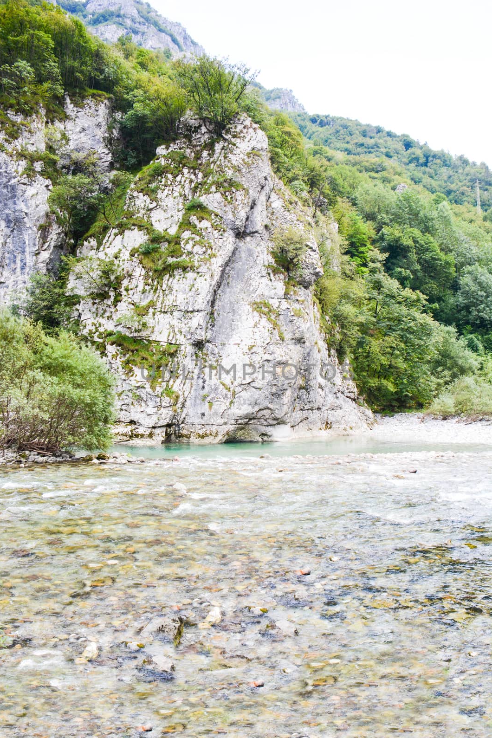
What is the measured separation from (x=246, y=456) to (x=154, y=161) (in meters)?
27.3

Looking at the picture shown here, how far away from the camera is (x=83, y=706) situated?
11.5 ft

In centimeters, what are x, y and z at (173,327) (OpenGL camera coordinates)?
(-492, 281, -2947)

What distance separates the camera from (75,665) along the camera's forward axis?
4075 mm

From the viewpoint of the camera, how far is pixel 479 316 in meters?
52.7

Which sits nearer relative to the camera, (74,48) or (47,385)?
(47,385)

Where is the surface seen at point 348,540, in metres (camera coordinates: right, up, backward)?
(1.86, -3.12, -7.85)

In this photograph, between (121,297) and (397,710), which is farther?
(121,297)

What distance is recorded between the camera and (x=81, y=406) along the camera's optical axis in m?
17.0

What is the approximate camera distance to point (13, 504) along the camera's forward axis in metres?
9.46

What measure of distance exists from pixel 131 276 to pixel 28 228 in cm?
897

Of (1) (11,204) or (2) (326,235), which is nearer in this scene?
(1) (11,204)

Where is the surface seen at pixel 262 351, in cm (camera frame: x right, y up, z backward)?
(115, 125, -3016)

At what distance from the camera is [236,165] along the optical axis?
3401 cm

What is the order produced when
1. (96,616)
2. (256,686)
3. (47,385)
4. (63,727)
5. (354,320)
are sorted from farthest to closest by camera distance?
(354,320) → (47,385) → (96,616) → (256,686) → (63,727)

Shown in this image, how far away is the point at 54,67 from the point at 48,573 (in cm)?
4502

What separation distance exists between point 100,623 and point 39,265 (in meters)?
32.7

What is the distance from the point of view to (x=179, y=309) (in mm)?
29736

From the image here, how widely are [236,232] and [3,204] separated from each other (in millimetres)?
17353

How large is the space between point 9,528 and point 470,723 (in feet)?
24.8

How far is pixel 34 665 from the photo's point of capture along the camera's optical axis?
402 centimetres

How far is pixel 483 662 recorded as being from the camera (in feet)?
13.7

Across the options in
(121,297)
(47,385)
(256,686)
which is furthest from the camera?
(121,297)
